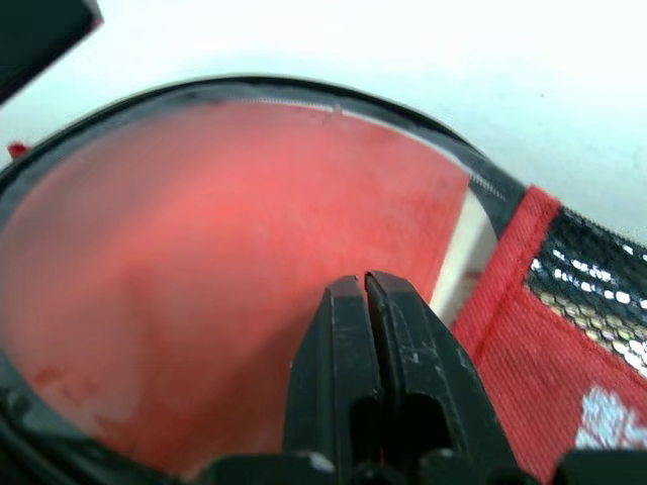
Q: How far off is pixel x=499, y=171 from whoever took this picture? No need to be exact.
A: It's roughly 0.15 m from the lens.
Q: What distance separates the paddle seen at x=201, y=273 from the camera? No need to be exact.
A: I'd estimate 0.11 m.
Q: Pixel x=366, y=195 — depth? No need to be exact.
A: 0.13 m or so.
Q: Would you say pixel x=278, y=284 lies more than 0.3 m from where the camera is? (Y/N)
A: N.
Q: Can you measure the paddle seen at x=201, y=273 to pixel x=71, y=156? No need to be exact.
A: Roughly 0.08 m in a straight line.
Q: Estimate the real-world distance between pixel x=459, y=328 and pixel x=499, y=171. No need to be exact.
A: Best guess: 0.07 m.
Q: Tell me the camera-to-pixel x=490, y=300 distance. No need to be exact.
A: 0.11 m, roughly.
